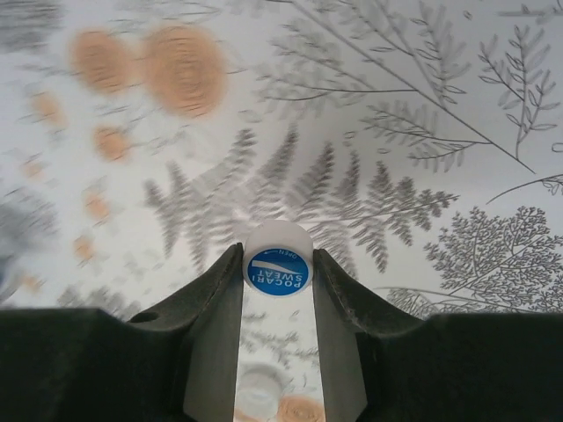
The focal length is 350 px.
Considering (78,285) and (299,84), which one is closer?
(299,84)

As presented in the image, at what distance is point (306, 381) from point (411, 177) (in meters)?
0.157

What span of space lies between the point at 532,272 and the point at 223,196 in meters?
0.161

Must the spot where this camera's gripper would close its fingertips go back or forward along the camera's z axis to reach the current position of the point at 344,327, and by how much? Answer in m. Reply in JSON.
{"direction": "back", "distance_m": 0.075}

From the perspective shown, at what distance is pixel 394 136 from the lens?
0.154m

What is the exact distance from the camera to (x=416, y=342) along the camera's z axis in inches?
1.71

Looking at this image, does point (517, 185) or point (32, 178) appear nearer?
point (517, 185)

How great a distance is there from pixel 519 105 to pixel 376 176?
0.063 m

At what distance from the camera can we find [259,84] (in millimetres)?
154

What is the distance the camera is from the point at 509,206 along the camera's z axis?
0.518 ft

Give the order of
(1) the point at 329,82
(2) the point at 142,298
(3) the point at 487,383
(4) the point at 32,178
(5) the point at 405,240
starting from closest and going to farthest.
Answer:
(3) the point at 487,383 < (1) the point at 329,82 < (5) the point at 405,240 < (4) the point at 32,178 < (2) the point at 142,298

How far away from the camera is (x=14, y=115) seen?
182 millimetres

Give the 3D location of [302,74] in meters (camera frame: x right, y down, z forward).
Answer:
(0.008, -0.058, 0.149)

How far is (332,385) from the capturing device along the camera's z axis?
9.3 centimetres

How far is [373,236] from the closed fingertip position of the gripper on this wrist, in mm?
56

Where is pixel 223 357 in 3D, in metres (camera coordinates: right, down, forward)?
(-0.016, 0.040, 0.094)

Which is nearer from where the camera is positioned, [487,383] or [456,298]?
[487,383]

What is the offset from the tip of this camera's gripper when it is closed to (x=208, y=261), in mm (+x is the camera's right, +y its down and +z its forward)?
(-42, 11, 54)

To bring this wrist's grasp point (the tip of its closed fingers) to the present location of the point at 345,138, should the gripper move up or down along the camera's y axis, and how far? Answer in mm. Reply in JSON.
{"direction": "up", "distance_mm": 52}

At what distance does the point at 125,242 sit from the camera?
0.208m

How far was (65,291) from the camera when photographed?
0.237 metres

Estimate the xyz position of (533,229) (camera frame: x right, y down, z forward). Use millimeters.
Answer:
(117, 9, 161)

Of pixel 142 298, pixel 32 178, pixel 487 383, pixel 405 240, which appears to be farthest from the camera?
pixel 142 298

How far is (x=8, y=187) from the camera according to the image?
8.07 inches

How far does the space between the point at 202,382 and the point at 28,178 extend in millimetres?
191

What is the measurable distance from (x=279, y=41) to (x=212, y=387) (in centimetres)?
13.0

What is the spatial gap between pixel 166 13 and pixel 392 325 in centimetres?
15.2
